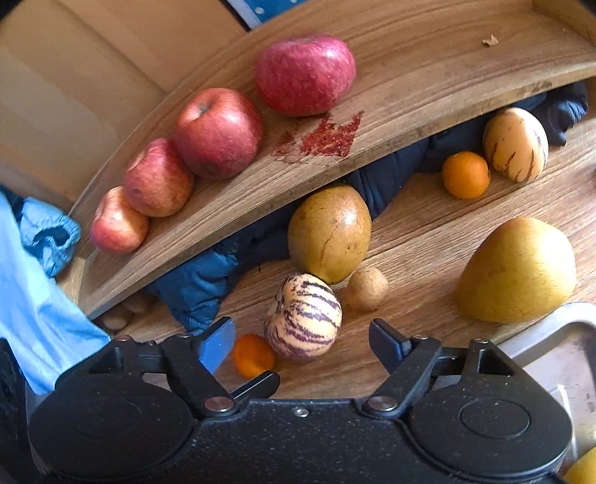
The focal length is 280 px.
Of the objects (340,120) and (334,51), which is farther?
(340,120)

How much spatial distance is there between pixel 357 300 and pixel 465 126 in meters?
0.145

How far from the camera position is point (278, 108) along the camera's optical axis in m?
0.171

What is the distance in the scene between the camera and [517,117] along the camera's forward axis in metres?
0.121

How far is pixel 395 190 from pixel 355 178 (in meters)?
0.032

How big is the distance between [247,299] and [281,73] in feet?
0.586

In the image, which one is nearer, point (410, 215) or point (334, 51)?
point (334, 51)

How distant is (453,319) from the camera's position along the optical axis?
14.9 centimetres

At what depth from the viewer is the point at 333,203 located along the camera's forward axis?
16.8 centimetres

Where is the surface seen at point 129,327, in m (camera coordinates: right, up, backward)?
(-0.231, -0.095, -0.314)

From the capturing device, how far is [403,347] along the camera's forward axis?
9.6 centimetres

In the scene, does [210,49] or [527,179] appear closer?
[527,179]

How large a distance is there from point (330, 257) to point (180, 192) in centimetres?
12.9

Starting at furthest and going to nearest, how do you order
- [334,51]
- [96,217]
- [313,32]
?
[96,217], [313,32], [334,51]

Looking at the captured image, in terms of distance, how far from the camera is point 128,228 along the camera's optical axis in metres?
0.212

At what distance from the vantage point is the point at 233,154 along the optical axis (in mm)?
171

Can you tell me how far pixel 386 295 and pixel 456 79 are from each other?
0.508ft

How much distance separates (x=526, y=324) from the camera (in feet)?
0.376

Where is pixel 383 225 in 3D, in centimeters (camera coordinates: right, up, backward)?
(6.0, 2.3, -19.9)

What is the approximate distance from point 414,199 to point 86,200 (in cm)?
34.2

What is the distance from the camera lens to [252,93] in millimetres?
193

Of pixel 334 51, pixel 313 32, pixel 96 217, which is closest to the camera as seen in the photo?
pixel 334 51

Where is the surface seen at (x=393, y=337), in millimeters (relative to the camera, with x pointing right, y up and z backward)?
(37, -33, -105)
